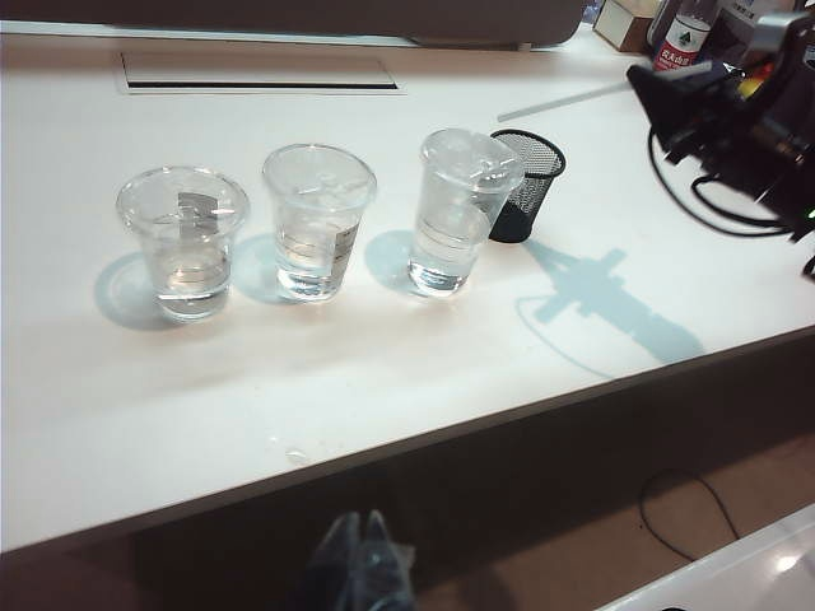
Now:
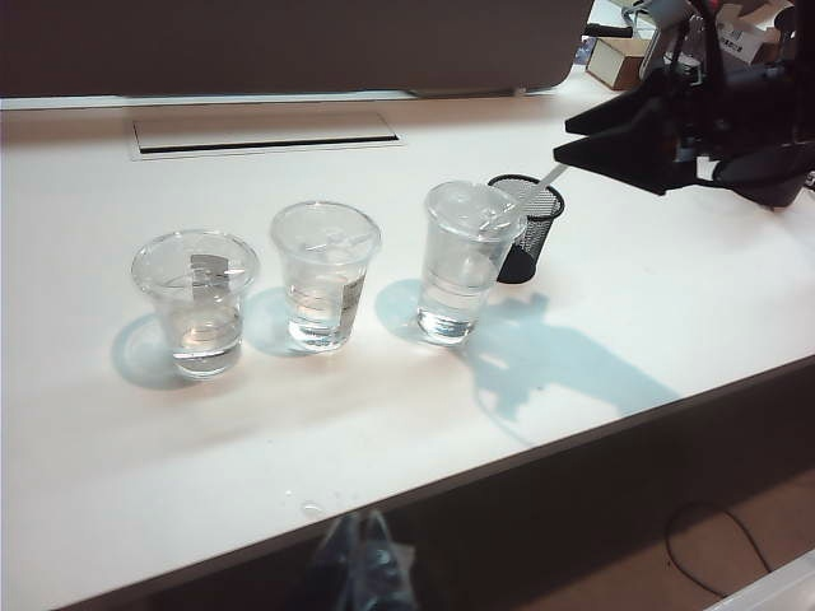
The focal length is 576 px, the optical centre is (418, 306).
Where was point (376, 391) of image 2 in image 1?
[365, 342]
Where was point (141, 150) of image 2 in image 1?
[130, 84]
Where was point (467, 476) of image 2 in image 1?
[453, 430]
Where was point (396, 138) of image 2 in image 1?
[395, 86]
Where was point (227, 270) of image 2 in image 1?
[216, 209]
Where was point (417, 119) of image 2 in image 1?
[417, 68]
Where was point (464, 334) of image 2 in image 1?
[454, 287]
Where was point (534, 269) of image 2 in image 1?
[529, 229]
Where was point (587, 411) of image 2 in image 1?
[576, 372]
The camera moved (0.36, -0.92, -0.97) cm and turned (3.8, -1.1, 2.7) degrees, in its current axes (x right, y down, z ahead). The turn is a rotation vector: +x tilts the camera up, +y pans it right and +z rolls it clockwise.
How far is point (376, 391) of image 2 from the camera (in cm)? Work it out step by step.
Same point in image 1: (365, 342)
Lens distortion: small
With the camera's turn undone = (365, 342) rotated by (-3.8, 1.1, -2.7) degrees = (378, 383)
Shift in y = 383 - 391 = -8 px, too small to triangulate
Depth ≈ 54.3 cm
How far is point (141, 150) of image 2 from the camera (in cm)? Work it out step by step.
Same point in image 1: (130, 84)
Lens distortion: small
With the camera's turn undone = (130, 84) rotated by (-3.8, 1.1, -2.7) degrees = (141, 142)
Shift in y = 142 - 150 = -8 px, too small to triangulate
Depth ≈ 77.8 cm
